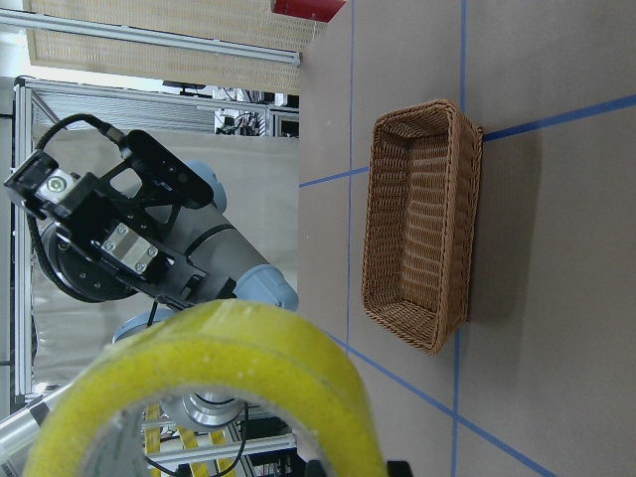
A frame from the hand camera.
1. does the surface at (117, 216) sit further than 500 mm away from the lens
No
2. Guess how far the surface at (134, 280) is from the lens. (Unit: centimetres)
32.0 cm
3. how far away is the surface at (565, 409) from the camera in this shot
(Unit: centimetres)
49.4 cm
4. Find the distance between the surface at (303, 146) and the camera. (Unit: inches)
54.3 in
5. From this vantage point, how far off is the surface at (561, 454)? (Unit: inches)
19.6 in
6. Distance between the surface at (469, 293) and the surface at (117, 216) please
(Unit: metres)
0.499 m
